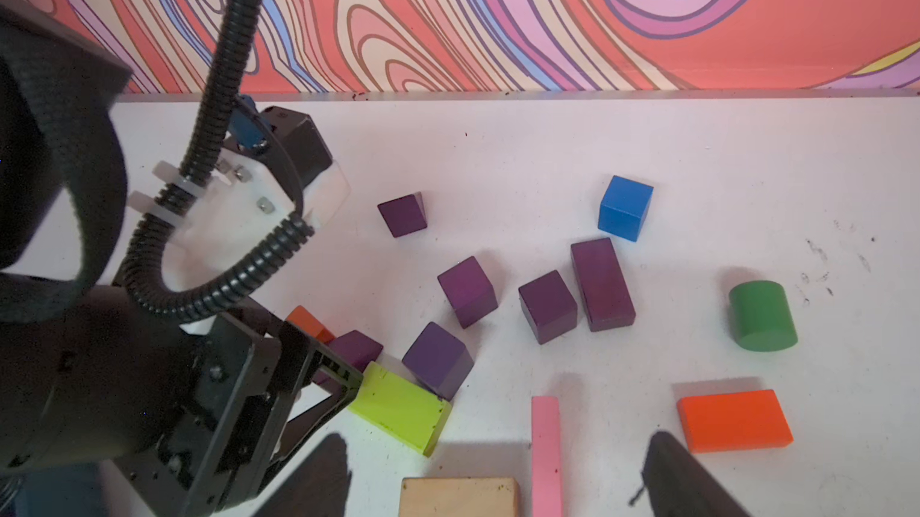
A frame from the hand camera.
From the fingertips, how far forward (along the gripper axis) is the pink slab? I need it in millimeters. A rough figure will do. Number only. Answer: 74
Relative to where the hand is now, is the pink slab left or right? Answer: right
